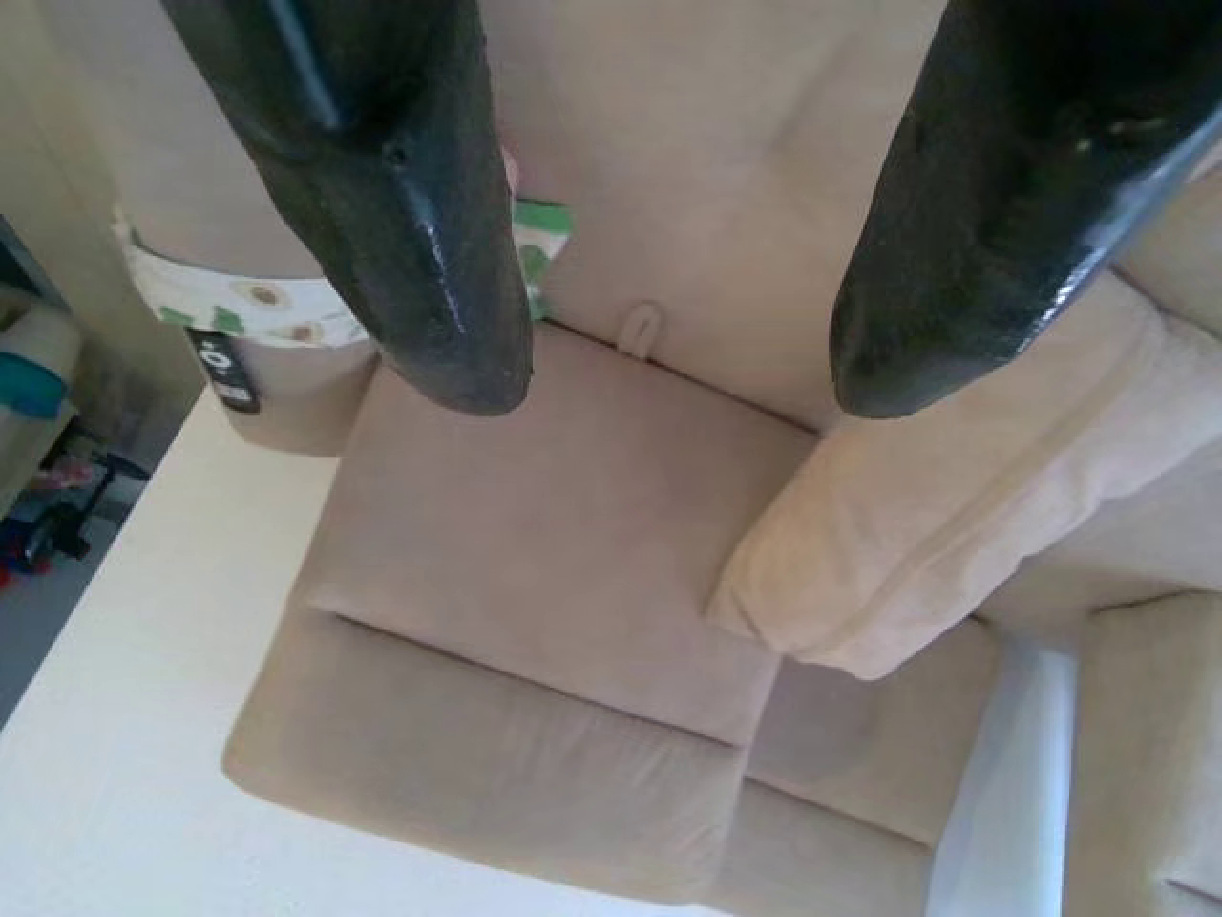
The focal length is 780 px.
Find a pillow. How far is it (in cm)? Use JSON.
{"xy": [957, 497], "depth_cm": 72.9}
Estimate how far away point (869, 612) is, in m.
0.842
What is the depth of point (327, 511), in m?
0.883
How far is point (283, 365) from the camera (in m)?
0.833
